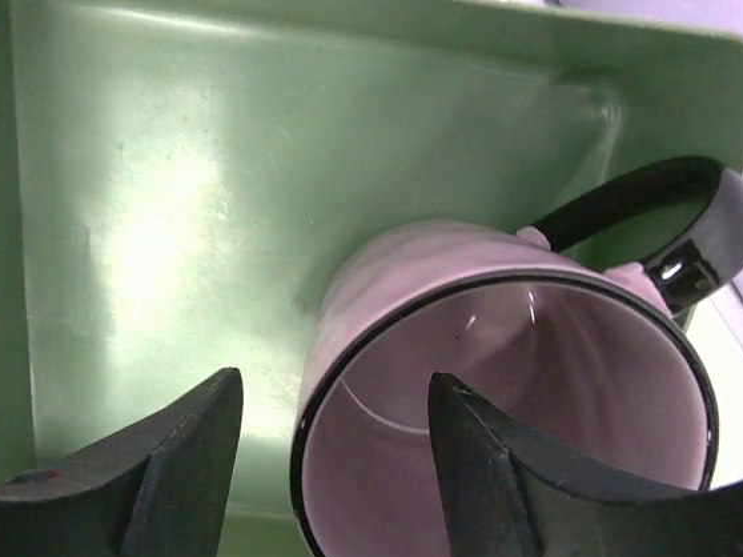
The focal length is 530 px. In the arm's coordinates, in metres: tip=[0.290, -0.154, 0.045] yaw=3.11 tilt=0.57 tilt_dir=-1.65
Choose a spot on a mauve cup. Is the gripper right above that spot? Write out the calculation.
Mauve cup: pixel (578, 349)
Where the gripper would land: (333, 384)
Offset right in the image ≈ 0.071 m
Offset up in the image ≈ 0.008 m
Image right, in the arm's axes = (cos(yaw), sin(yaw)) = (cos(3.11), sin(3.11)) = (-1.000, 0.032)
Image up, in the arm's axes = (-sin(yaw), cos(yaw)) = (-0.032, -1.000)
Move = offset right × image right + offset up × image up = 0.071 × (-1.000, 0.032) + 0.008 × (-0.032, -1.000) = (-0.071, -0.006) m
Target = tip + move = (0.290, -0.154) + (-0.071, -0.006) = (0.219, -0.160) m
Distance to move = √((-0.071)² + (-0.006)²) = 0.071 m
Lined up (within 0.02 m)? 0.071 ≥ 0.02, so no
